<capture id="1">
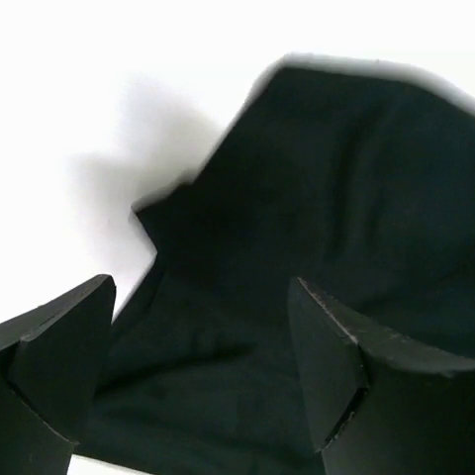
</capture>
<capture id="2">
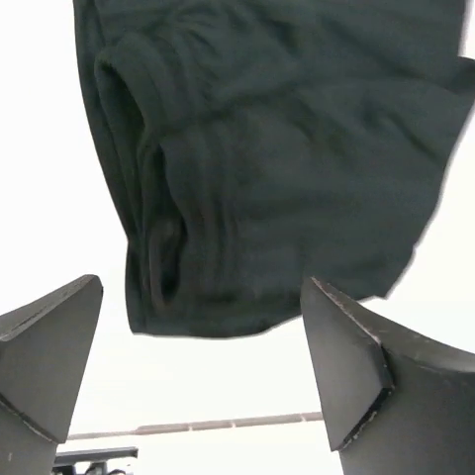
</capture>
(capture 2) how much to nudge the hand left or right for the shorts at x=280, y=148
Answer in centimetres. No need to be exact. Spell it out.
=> five centimetres right
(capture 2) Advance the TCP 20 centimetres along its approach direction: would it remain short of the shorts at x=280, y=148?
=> no
